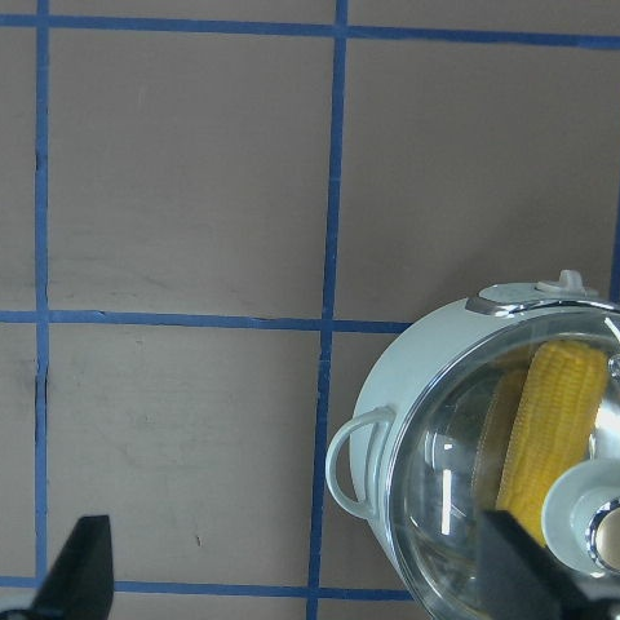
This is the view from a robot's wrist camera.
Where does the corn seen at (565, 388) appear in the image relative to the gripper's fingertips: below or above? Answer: Above.
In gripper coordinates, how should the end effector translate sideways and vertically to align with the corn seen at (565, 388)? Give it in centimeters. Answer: Right: 21.2 cm, down: 2.3 cm.
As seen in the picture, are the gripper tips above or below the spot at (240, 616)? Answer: Above.
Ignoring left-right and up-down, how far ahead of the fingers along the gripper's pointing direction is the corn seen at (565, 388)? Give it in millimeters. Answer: 254 mm.
